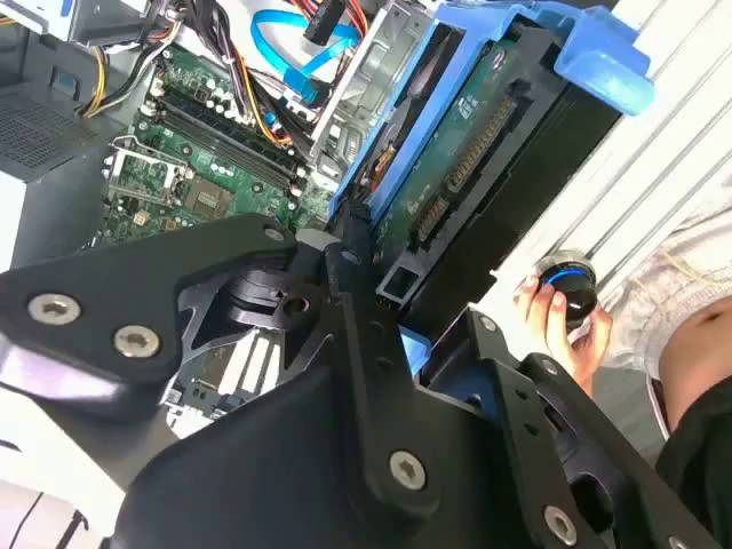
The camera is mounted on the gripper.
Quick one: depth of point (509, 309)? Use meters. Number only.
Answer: 0.547
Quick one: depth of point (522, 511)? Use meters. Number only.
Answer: 0.066
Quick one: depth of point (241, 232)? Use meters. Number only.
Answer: 0.102
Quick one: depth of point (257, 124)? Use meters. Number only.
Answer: 0.384
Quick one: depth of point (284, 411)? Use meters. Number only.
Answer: 0.070
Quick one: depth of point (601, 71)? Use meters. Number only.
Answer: 0.092
